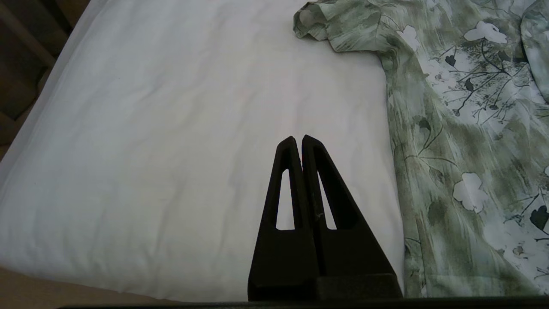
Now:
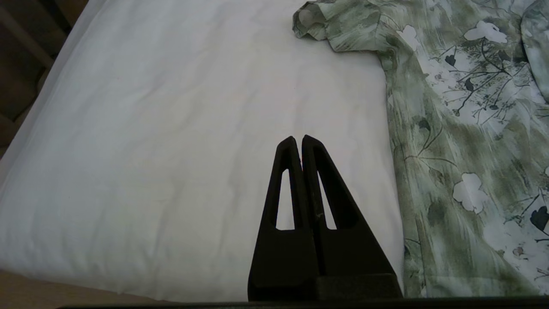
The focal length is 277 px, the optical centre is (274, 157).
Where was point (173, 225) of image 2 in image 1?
[173, 223]
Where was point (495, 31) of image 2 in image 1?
[495, 32]
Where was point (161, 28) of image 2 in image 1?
[162, 28]
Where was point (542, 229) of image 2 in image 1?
[542, 228]
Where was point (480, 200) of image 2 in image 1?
[480, 199]
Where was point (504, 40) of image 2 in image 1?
[504, 40]
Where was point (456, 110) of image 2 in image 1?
[456, 110]
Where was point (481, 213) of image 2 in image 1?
[481, 213]
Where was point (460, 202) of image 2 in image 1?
[461, 202]
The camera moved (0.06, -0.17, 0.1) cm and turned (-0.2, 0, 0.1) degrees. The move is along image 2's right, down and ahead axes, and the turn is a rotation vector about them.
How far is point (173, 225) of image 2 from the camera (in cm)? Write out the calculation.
Same point in image 1: (173, 223)
Lens distortion: small
Without the rotation = (173, 223) rotated by (0.2, 0, -0.1) degrees = (173, 222)
Parallax in y = 222 − 225 = -3 px, too small to triangulate
Estimated depth ≈ 29.0 cm
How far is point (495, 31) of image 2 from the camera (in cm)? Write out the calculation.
Same point in image 1: (495, 32)
Lens distortion: small
Without the rotation = (495, 32) rotated by (0.2, 0, -0.1) degrees = (495, 30)
Parallax in y = 30 − 31 = -1 px, too small to triangulate
Estimated depth ≈ 38.5 cm
